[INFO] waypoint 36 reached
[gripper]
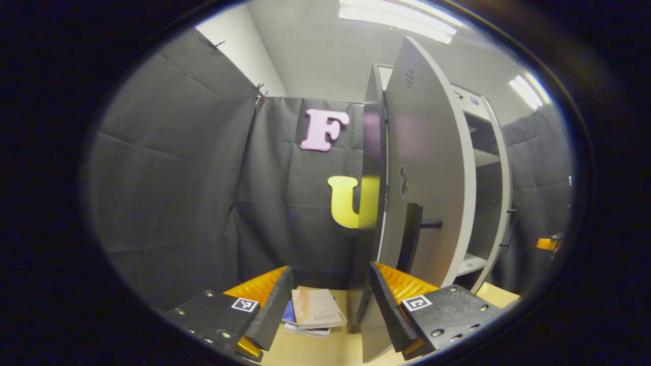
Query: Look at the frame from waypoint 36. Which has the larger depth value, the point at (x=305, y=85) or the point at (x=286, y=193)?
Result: the point at (x=305, y=85)
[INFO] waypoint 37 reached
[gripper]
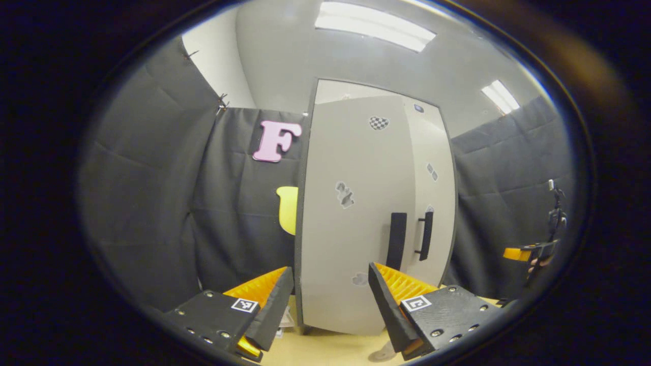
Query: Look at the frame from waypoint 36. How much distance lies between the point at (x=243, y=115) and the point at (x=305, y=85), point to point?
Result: ~1947 mm
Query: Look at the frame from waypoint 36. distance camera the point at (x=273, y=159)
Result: ~880 mm
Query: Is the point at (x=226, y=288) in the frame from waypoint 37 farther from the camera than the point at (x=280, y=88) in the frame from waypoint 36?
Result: no
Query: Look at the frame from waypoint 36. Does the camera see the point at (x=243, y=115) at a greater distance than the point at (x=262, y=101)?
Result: no
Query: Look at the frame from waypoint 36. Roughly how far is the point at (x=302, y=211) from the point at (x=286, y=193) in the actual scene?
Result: ~141 mm
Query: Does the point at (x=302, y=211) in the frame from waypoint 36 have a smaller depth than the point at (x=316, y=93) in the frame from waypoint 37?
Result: no
